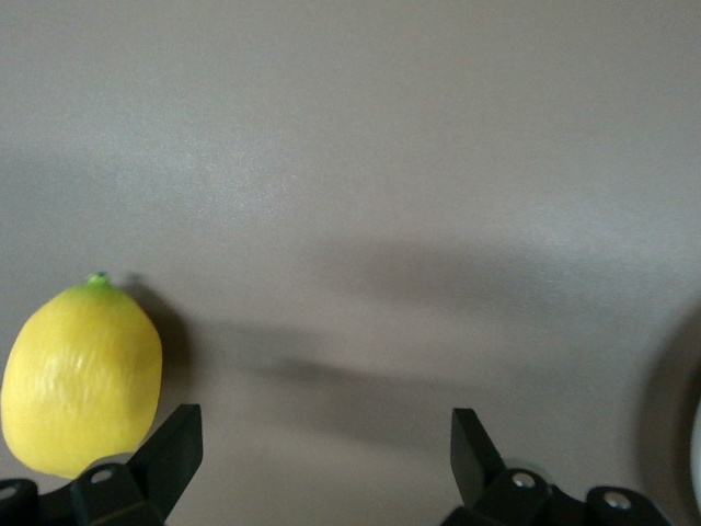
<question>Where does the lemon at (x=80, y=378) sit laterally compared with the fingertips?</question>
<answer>left by 10.2 centimeters</answer>
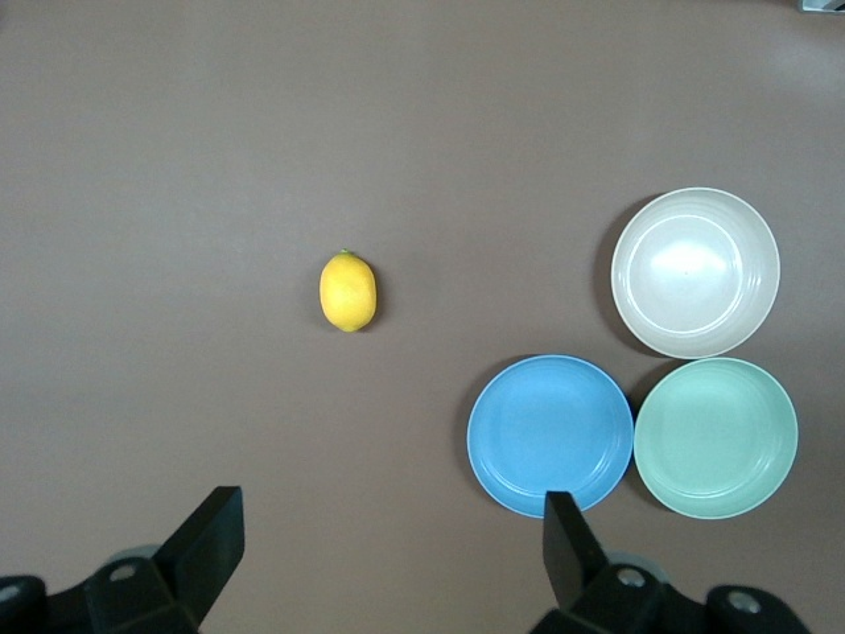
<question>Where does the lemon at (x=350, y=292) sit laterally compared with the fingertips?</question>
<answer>left by 7.3 centimeters</answer>
